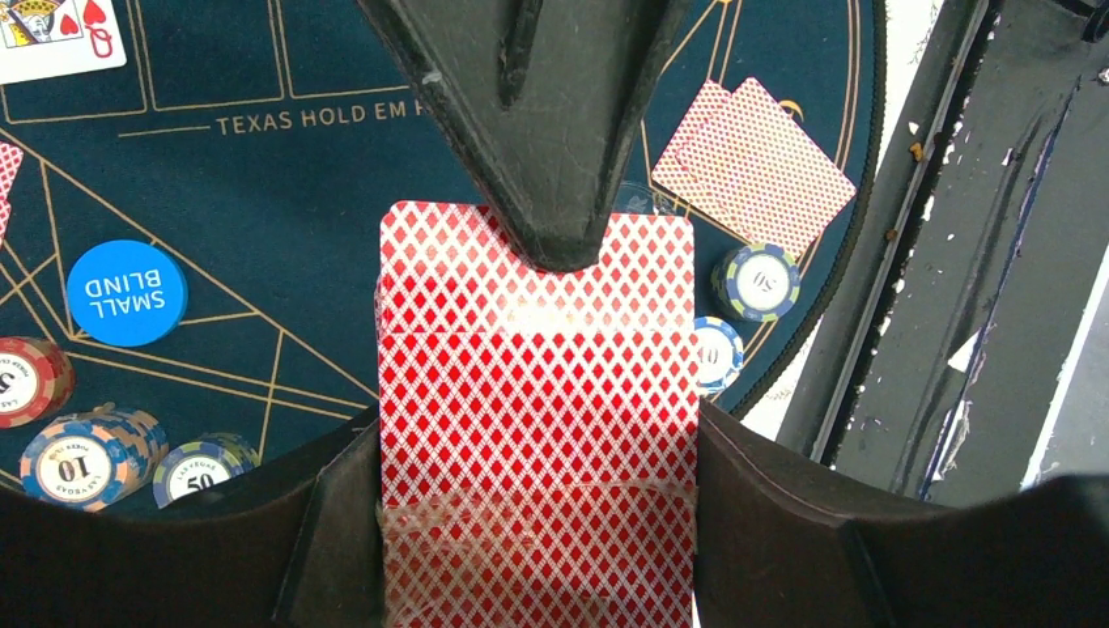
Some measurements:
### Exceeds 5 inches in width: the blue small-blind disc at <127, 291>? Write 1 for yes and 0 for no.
0

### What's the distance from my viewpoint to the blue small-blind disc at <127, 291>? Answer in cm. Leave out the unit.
26.1

